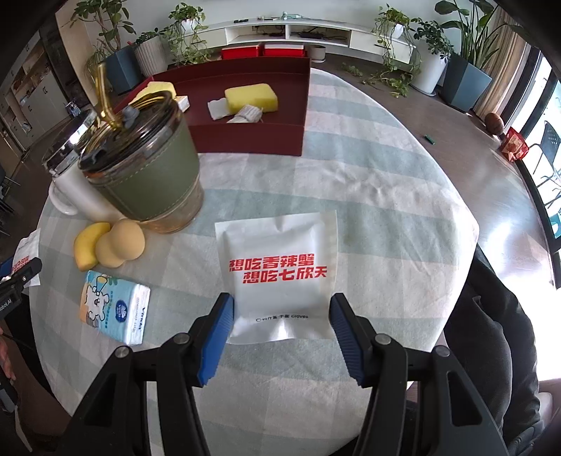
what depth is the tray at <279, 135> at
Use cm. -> I'd say 19.7 centimeters.
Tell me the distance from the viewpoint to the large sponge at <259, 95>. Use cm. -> I'd say 23.8 centimeters.
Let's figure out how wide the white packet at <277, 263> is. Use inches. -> About 2.7 inches.
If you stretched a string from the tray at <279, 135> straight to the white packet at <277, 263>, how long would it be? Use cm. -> That's roughly 14.0 centimeters.
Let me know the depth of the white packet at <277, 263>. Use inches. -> It's about 5.0 inches away.
